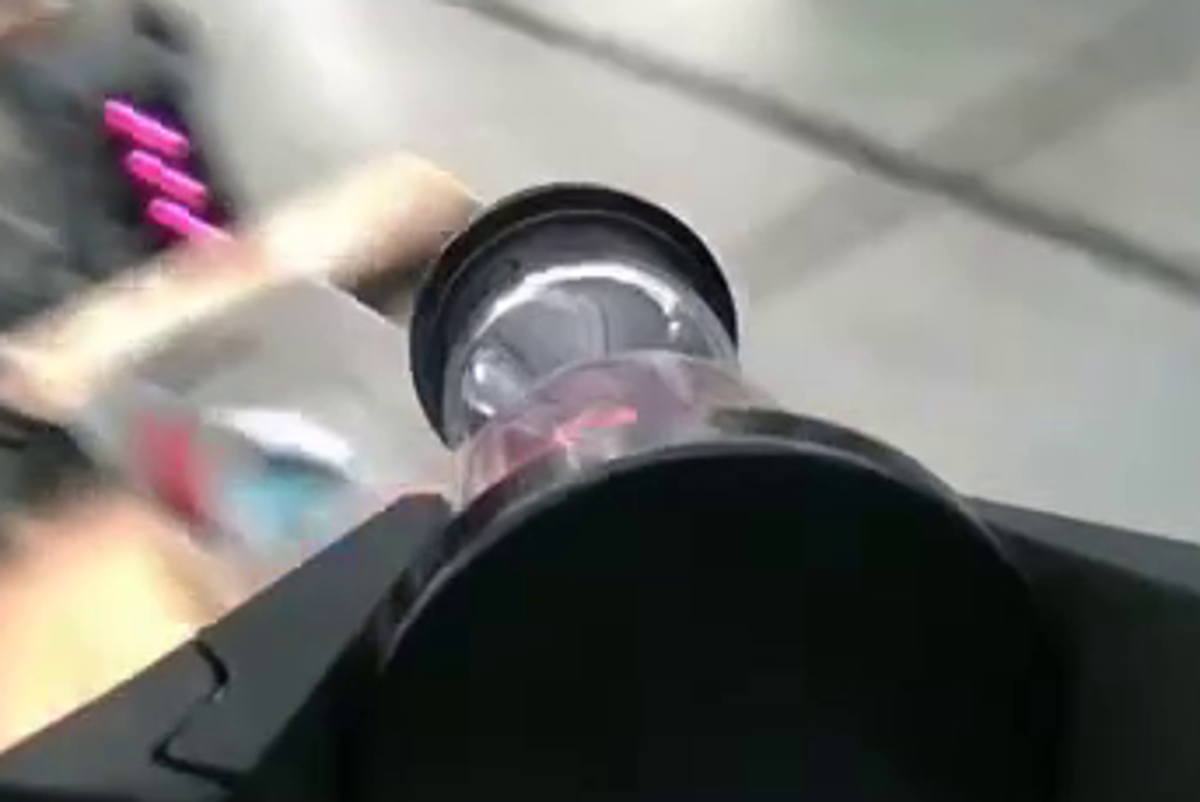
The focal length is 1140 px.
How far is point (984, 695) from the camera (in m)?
0.076
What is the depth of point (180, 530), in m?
0.529
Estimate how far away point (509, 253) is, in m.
0.139
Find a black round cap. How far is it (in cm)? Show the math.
Position in the image: (708, 740)
Opposite edges: (372, 707), (1054, 707)
Size in pixels = 1054 - 372 = 682 px
Physical size ≈ 4.6 cm
Distance = focal length * physical size / size in pixels = 1140 * 4.6 / 682 = 7.7 cm
